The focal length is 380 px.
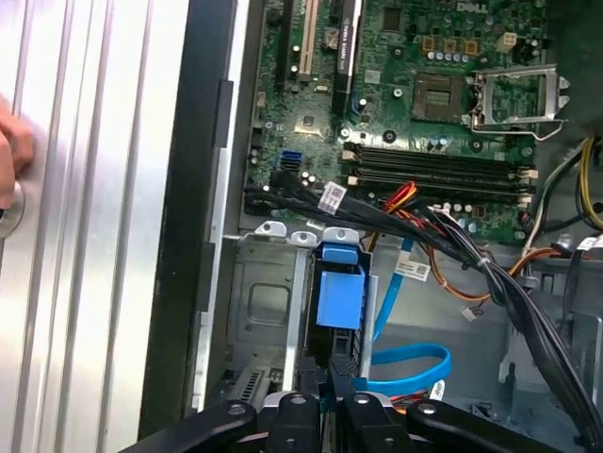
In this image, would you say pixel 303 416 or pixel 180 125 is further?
pixel 180 125

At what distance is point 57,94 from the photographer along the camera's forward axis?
35.4 centimetres

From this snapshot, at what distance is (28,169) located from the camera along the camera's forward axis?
0.352 metres

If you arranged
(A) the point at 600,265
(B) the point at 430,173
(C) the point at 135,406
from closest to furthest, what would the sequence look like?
(A) the point at 600,265
(B) the point at 430,173
(C) the point at 135,406

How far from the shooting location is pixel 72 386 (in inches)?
13.57

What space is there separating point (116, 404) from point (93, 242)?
15.2cm

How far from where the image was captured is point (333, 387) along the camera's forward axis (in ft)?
0.431

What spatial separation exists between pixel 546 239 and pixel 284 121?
251mm

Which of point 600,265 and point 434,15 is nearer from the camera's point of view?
point 600,265

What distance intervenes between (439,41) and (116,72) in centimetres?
29.8

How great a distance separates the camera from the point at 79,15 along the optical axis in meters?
0.355

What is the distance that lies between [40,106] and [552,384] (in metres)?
0.464

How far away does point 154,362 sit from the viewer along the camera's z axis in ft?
0.543

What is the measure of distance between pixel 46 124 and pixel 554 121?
1.473 feet

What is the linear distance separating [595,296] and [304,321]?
0.189 metres

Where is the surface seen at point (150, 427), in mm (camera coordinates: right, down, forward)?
(-66, 87, 165)

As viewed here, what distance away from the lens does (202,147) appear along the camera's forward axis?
0.167 m

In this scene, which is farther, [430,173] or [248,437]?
[430,173]

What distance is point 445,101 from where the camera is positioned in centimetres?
32.2

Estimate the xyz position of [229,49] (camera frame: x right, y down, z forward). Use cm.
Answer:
(-3.3, -8.5, 17.4)

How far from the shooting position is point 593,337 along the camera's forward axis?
0.230 m

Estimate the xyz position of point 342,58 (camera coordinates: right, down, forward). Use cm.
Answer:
(3.0, -11.8, 25.7)

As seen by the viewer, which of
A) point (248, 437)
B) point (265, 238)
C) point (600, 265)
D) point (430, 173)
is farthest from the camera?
point (430, 173)
